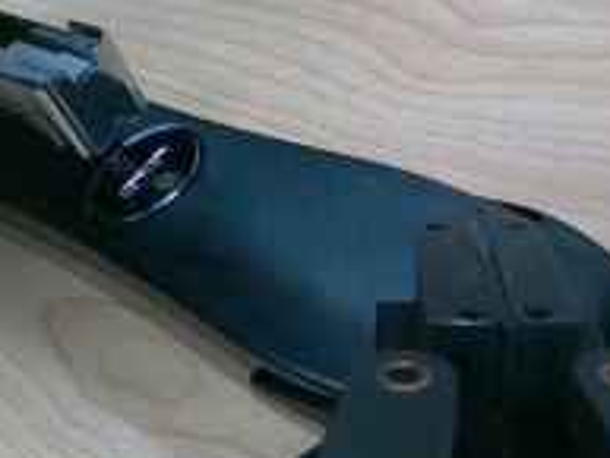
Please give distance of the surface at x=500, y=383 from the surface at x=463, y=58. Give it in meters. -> 0.12 m
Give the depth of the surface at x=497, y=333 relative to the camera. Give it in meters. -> 0.07 m
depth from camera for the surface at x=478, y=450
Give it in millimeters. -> 75 mm
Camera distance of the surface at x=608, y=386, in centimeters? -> 6 cm
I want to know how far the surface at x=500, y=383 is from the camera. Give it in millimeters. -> 72 mm
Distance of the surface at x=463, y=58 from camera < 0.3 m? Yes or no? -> Yes
